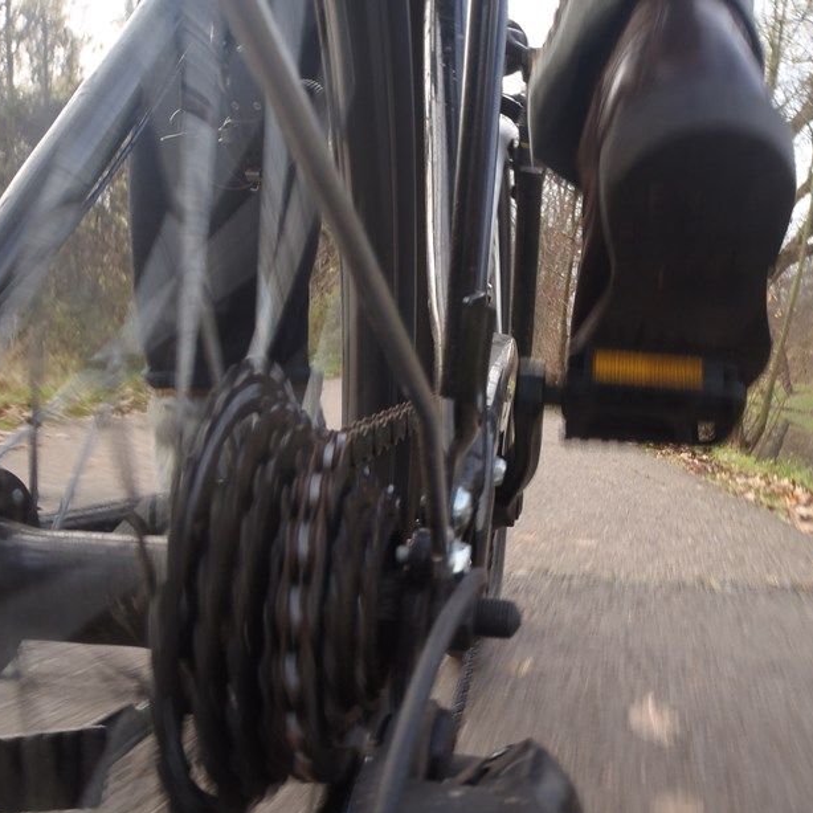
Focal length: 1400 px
Camera-wise, the spot at pixel (301,717) or the spot at pixel (223,139), which is closer?
The spot at pixel (301,717)
What is the distance between the camera and the shoe sole?
74.4 cm
So how far away from us is the spot at pixel (664,393) in this picture?
78.6 cm
How much distance separates the camera from the spot at pixel (552,130)?
81.4 cm
Compute the norm of the vector from the spot at pixel (552,130) to the shoe sole at (693,225).
12.2 cm
